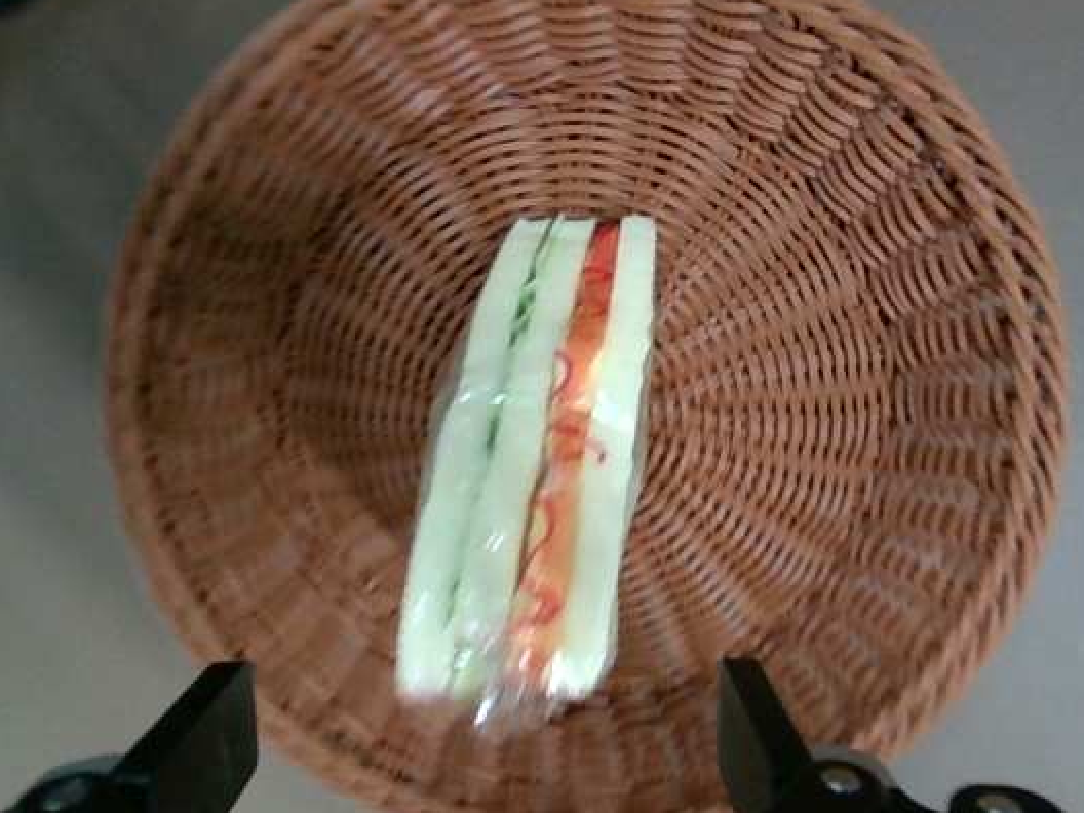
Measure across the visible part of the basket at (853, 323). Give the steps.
Real size ~ 28.4 cm
Edge pixels: (153, 581), (1012, 179)
Size in pixels = sqrt((1012 - 153)**2 + (581 - 179)**2) = 948 px
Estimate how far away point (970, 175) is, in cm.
22.8
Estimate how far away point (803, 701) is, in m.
0.275
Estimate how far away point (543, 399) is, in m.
0.219
